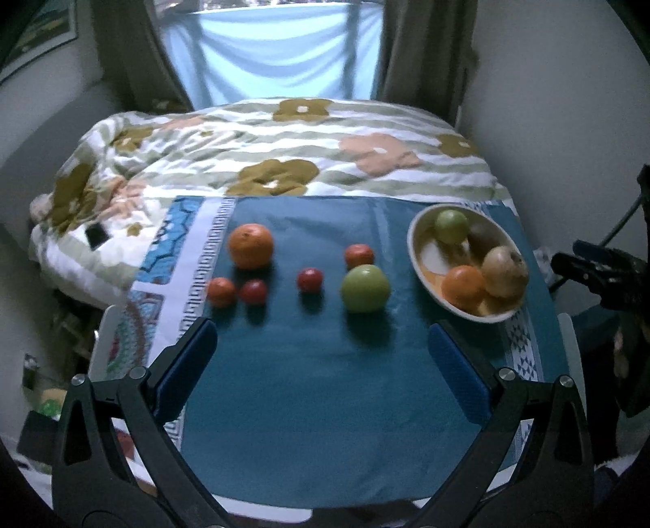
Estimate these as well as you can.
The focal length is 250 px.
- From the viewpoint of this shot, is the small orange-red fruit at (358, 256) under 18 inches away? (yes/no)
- yes
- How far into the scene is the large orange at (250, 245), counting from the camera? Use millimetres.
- about 289 millimetres
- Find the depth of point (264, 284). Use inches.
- about 11.4 inches
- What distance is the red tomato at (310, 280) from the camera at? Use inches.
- about 11.4 inches
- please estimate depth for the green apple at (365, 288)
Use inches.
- about 10.2 inches
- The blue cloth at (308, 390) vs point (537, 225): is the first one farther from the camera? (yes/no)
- no
